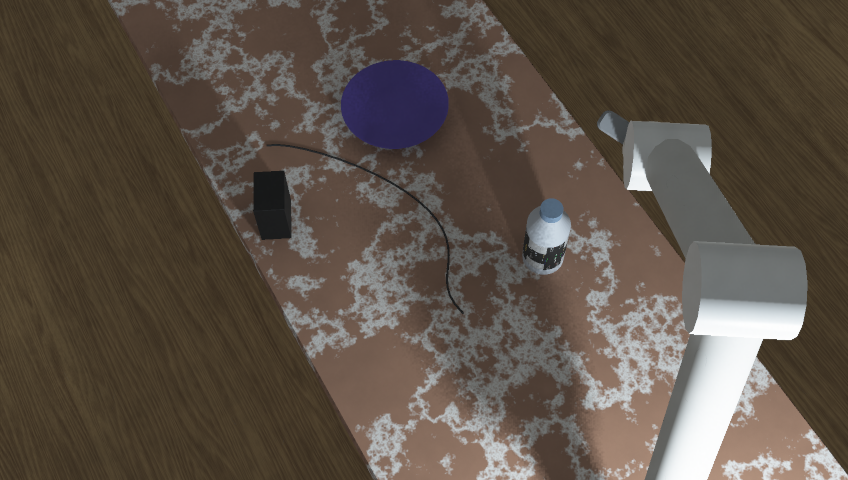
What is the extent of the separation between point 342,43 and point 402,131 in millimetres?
196

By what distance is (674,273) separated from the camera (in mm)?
1516

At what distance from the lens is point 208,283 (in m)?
2.446

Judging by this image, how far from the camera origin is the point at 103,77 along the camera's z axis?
2721mm

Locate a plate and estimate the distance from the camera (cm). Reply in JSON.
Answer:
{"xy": [394, 104], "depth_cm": 165.2}

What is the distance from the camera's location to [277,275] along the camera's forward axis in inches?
59.86

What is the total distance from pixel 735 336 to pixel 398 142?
84.5 cm

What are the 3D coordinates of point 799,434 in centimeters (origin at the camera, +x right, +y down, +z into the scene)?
(48.7, 25.2, 140.4)

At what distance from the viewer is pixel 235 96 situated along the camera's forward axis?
166.6 cm

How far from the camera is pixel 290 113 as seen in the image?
1.650 m

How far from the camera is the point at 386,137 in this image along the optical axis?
1.619 meters

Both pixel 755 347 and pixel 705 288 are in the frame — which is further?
pixel 755 347

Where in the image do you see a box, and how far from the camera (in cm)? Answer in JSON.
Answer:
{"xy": [272, 205], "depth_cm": 147.8}

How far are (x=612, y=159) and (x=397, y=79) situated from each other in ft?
3.436

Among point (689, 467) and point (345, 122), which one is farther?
point (345, 122)

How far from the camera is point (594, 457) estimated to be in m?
1.392

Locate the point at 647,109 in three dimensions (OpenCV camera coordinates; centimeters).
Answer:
(54.9, -32.1, 265.9)

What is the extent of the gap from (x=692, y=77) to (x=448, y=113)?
124.9 centimetres
